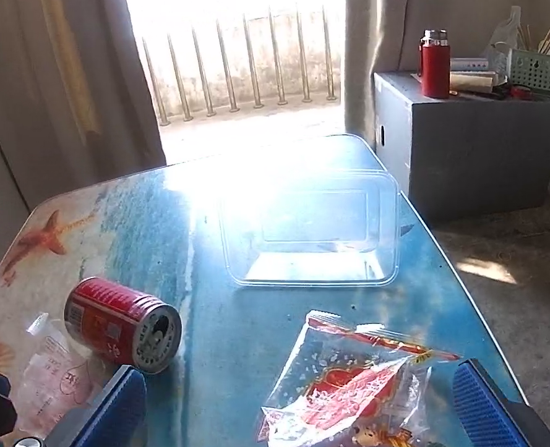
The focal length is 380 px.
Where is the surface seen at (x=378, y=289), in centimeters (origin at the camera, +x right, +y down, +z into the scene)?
(9.9, 6.2, 35.3)

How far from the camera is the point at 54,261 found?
1.592ft

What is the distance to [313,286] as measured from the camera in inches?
14.58

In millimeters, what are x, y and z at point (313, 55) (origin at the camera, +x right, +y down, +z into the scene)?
(236, -1102, 2327)

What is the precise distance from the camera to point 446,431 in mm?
227

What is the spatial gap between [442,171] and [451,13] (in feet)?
1.864

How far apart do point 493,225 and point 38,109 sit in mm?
1661

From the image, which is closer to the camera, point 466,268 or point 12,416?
point 12,416

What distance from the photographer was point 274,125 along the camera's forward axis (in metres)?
2.187

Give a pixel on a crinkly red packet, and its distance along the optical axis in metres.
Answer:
(350, 410), 0.208 metres

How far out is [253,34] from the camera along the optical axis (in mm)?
2248

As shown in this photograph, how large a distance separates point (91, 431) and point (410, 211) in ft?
1.405

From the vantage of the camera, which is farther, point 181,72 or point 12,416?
point 181,72

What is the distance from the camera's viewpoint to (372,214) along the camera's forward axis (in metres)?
0.449

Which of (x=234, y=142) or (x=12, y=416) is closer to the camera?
(x=12, y=416)

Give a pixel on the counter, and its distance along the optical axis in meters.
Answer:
(201,224), 0.488 meters

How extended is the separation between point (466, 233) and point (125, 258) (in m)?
1.023

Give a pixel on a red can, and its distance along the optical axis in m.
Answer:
(122, 324), 0.281 m

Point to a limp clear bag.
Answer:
(52, 379)

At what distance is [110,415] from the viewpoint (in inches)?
3.30

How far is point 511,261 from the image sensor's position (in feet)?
3.214
